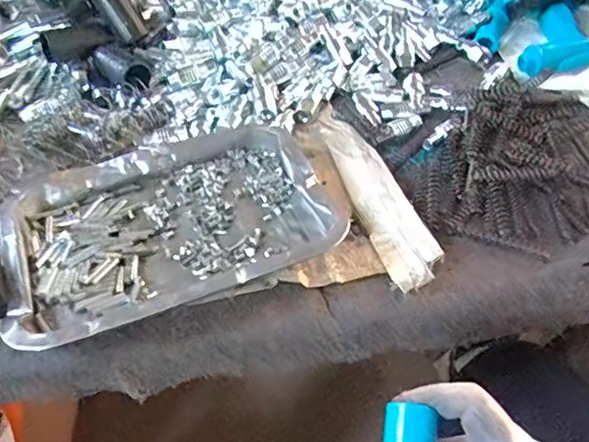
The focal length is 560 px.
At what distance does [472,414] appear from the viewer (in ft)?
0.983

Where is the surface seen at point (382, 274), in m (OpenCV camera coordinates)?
(0.068, 0.042, 0.433)

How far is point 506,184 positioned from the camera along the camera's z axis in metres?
0.491

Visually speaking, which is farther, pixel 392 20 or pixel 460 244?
pixel 392 20

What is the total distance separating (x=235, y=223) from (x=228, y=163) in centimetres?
7.6

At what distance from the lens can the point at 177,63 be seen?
2.037ft

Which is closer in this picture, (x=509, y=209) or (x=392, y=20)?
(x=509, y=209)

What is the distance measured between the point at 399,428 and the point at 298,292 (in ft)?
0.466

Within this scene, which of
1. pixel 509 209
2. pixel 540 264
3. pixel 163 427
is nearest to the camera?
pixel 540 264

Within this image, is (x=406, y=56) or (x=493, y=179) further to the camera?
(x=406, y=56)

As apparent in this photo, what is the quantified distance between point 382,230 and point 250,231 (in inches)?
4.29

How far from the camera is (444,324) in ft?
1.364

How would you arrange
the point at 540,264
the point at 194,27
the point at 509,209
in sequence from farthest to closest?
the point at 194,27, the point at 509,209, the point at 540,264

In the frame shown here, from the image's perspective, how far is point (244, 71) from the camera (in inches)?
23.70

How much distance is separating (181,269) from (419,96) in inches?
12.78

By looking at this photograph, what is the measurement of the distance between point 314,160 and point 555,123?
9.65 inches

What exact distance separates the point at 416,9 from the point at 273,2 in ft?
0.606

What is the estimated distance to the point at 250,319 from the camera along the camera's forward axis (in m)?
0.412

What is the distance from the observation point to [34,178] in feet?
1.618

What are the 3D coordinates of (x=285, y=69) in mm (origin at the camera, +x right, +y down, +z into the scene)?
(-10, -167, 615)

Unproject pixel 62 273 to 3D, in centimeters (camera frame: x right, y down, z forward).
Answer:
(-17.8, 4.1, 43.1)

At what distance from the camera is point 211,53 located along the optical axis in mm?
627

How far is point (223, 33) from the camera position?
0.655m
